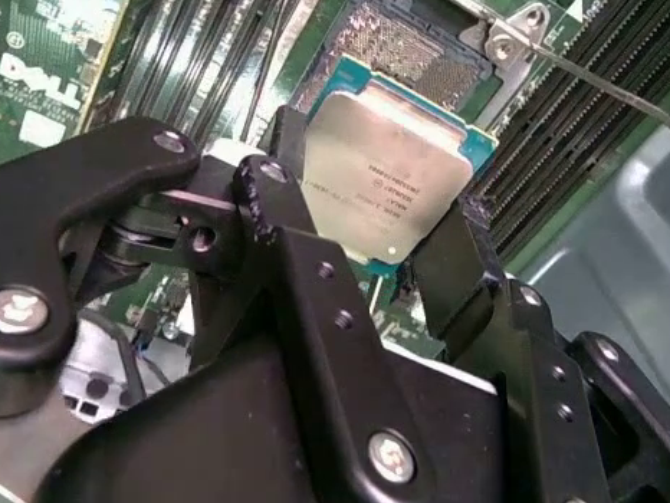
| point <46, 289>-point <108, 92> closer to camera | Point <46, 289>. |
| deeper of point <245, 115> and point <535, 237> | Point <535, 237>. |
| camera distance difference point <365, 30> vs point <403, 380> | 86 millimetres. |
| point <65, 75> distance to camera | 182 millimetres. |
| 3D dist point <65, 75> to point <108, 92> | 19 millimetres. |
